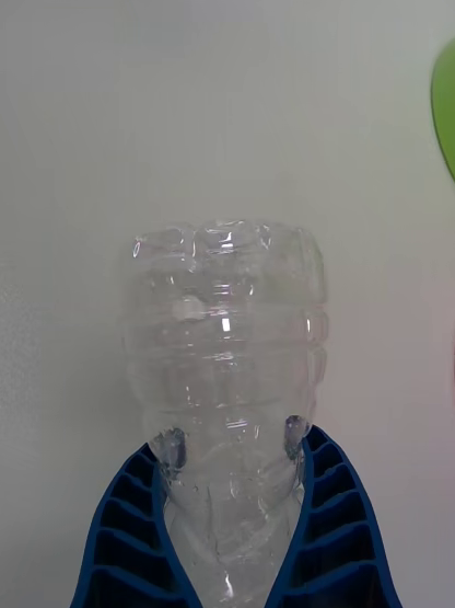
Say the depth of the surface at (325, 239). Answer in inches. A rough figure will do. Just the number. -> 8
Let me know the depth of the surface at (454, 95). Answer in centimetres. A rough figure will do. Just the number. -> 25
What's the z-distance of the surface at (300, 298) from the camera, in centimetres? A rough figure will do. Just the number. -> 18
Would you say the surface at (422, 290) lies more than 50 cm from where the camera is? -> no
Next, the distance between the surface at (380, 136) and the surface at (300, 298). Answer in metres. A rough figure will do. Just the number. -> 0.12
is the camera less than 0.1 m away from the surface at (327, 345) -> no
